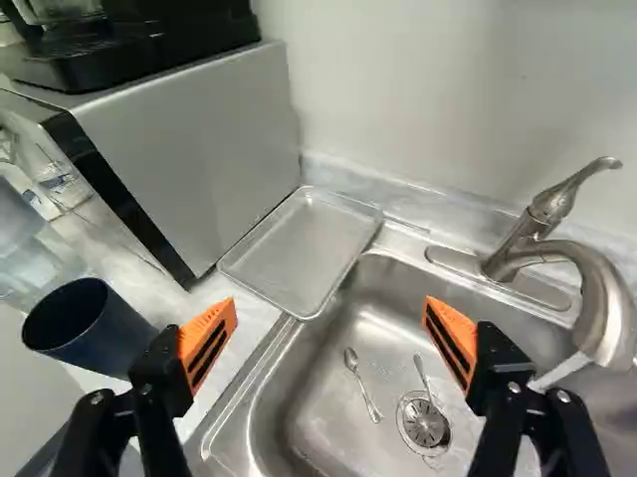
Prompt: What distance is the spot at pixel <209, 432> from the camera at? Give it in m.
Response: 0.312 m

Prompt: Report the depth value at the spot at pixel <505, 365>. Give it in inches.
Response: 4.2 in

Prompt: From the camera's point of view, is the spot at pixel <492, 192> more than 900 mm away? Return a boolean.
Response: False

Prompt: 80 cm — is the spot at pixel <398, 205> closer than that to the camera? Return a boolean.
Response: True

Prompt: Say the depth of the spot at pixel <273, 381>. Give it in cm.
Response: 36.4 cm

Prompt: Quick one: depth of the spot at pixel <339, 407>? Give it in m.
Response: 0.503 m

